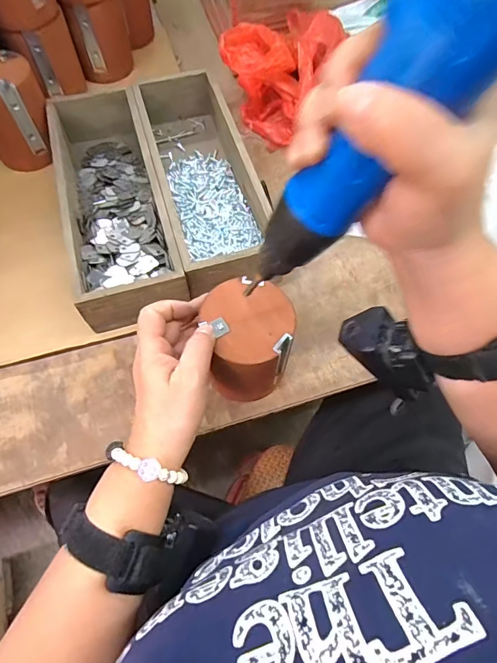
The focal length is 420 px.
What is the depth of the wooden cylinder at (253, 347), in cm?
36.7
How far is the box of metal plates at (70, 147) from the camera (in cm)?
45.4
